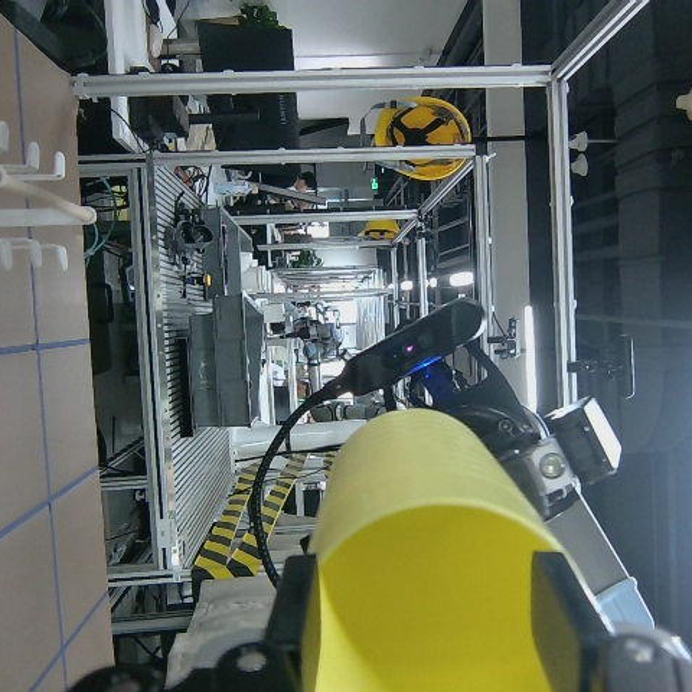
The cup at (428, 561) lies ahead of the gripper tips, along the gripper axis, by 2.4 centimeters.
